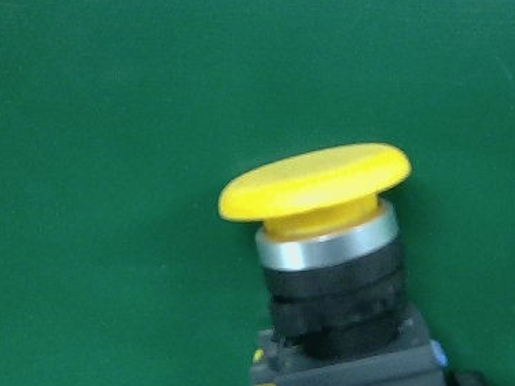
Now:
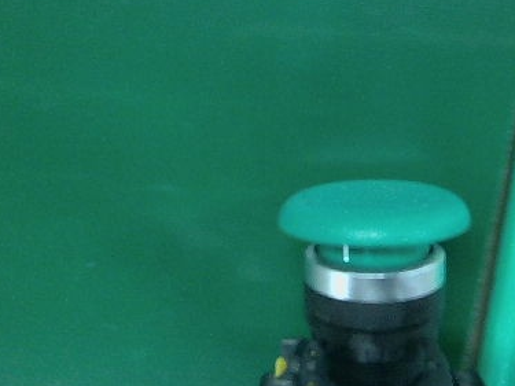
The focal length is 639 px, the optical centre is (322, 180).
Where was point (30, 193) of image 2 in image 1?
[110, 132]
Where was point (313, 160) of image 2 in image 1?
[423, 73]
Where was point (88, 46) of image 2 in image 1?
out of view
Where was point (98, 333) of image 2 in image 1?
[191, 291]
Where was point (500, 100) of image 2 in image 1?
out of view
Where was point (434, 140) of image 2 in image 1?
out of view
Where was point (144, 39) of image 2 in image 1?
out of view
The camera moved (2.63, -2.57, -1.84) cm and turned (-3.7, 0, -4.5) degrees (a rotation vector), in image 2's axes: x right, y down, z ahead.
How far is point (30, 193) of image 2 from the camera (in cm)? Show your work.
Same point in image 1: (110, 132)
Lens distortion: small
Without the rotation = (110, 132) rotated by (3.7, 0, 4.5) degrees = (114, 74)
Shift in y = 74 - 193 = -119 px
Pixels from centre = 74 - 180 = -106 px
Depth = (focal length * move down - pixels from centre * move ahead) / shift = (639 * (-2.57) - (-106) * (-1.84)) / (-119) = (-1642.23 - 195.04) / (-119) = -1837.27 / (-119) = 15.4 cm
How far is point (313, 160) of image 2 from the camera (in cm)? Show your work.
Same point in image 1: (423, 73)
Lens distortion: small
Without the rotation = (423, 73) rotated by (3.7, 0, 4.5) degrees = (434, 39)
Shift in x = 434 - 313 = 121 px
Pixels from centre = 434 - 322 = 112 px
Depth = (focal length * move right - pixels from centre * move ahead) / shift = (639 * 2.63 - 112 * (-1.84)) / 121 = (1680.57 - (-206.08)) / 121 = 1886.65 / 121 = 15.6 cm
